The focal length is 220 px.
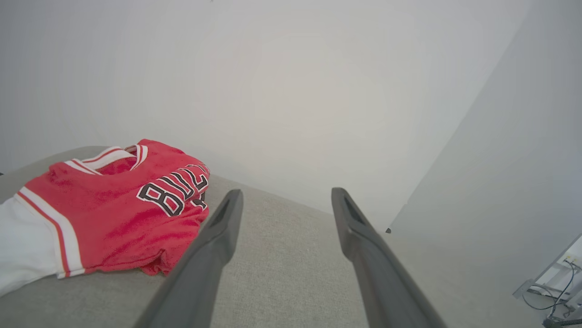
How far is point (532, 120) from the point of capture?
0.71m

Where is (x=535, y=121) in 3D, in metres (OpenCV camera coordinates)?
(0.833, -0.175, 0.715)

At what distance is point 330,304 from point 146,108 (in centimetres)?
64.7

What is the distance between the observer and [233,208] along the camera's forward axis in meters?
0.09

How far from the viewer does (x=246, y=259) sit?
0.29m

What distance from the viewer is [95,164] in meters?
0.30

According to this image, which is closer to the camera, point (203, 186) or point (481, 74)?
point (203, 186)

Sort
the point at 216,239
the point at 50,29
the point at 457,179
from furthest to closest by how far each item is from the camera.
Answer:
the point at 457,179 → the point at 50,29 → the point at 216,239

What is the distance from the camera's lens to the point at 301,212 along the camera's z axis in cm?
47.1

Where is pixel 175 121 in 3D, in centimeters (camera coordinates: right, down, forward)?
(-32.1, -14.4, 61.8)

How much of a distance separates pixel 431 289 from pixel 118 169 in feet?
1.77

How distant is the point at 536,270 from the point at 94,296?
1.70 meters

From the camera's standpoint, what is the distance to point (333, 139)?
66.4cm

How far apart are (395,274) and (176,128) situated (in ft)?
2.23

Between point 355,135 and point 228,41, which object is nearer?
point 228,41

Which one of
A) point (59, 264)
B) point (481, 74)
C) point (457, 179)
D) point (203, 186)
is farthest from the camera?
point (457, 179)

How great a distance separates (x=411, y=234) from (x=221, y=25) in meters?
0.96

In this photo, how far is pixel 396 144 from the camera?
0.69 metres

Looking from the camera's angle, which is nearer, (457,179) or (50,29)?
(50,29)

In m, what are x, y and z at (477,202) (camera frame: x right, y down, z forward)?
(0.719, 0.112, 0.838)

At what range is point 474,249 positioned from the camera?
939 millimetres

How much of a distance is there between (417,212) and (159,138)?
0.93 meters

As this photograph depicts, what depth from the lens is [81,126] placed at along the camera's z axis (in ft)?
2.00
